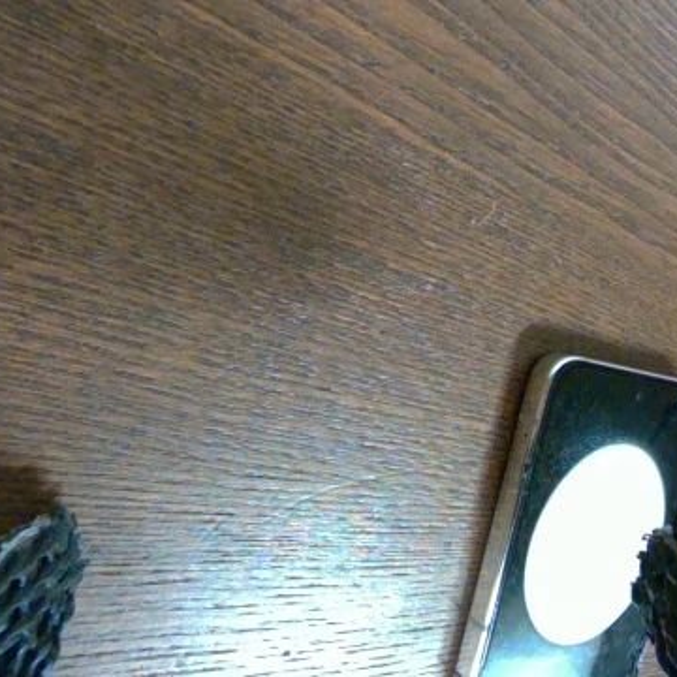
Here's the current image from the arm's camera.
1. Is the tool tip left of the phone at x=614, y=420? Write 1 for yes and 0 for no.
1
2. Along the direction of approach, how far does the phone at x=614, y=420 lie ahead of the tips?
For the fingertips to be even with the phone at x=614, y=420, the arm must advance 2.5in.
